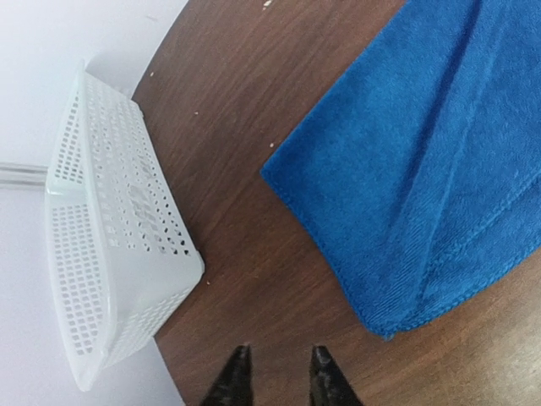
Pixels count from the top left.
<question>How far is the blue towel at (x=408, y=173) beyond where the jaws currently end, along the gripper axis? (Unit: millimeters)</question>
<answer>Something like 73mm.</answer>
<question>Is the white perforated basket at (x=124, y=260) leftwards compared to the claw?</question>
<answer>Yep.</answer>
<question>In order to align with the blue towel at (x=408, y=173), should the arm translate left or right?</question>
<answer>Confirmed: right.</answer>
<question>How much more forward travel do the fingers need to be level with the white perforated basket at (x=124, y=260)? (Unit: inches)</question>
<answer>Looks like 2.6in.</answer>
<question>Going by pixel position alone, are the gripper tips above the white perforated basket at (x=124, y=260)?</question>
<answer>Nope.</answer>
